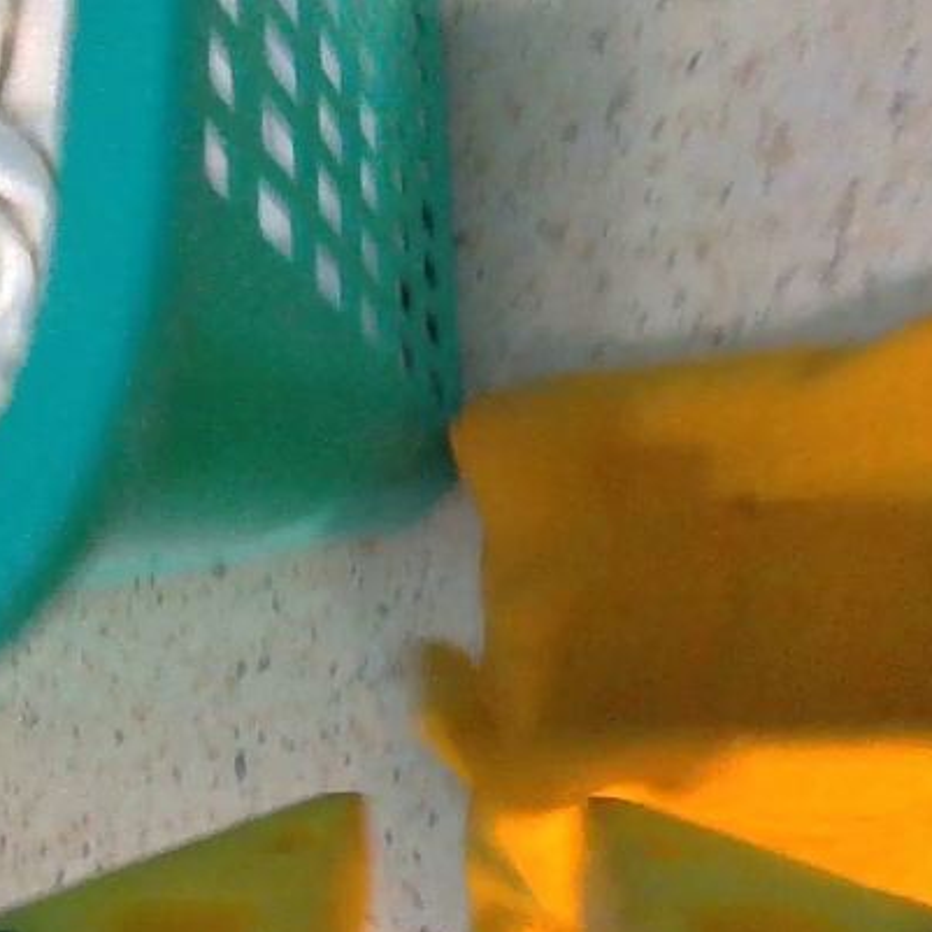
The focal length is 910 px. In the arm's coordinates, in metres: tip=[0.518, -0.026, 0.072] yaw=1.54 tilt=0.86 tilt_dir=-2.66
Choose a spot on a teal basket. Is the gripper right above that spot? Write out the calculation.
Teal basket: pixel (238, 389)
Going straight down, the gripper lands at: (649, 814)
Offset right in the picture ≈ -0.013 m
Offset up in the picture ≈ 0.045 m
Picture right, in the arm's axes = (cos(yaw), sin(yaw)) = (cos(1.54), sin(1.54)) = (0.031, 1.000)
Picture up, in the arm's axes = (-sin(yaw), cos(yaw)) = (-1.000, 0.031)
Move = offset right × picture right + offset up × picture up = -0.013 × (0.031, 1.000) + 0.045 × (-1.000, 0.031) = (-0.045, -0.012) m
Goal = tip + move = (0.518, -0.026) + (-0.045, -0.012) = (0.473, -0.038) m
Distance to move = √((-0.045)² + (-0.012)²) = 0.047 m
Lined up (within 0.02 m)? 0.047 ≥ 0.02, so no
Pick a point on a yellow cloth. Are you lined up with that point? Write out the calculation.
Yellow cloth: pixel (847, 607)
Going straight down, the gripper lands at: (649, 814)
Offset right in the picture ≈ 0.032 m
Offset up in the picture ≈ 0.029 m
Picture right, in the arm's axes = (cos(yaw), sin(yaw)) = (cos(1.54), sin(1.54)) = (0.031, 1.000)
Picture up, in the arm's axes = (-sin(yaw), cos(yaw)) = (-1.000, 0.031)
Move = offset right × picture right + offset up × picture up = 0.032 × (0.031, 1.000) + 0.029 × (-1.000, 0.031) = (-0.028, 0.033) m
Goal = tip + move = (0.518, -0.026) + (-0.028, 0.033) = (0.490, 0.007) m
Distance to move = √((-0.028)² + 0.033²) = 0.043 m
Lined up (within 0.02 m)? 0.043 ≥ 0.02, so no
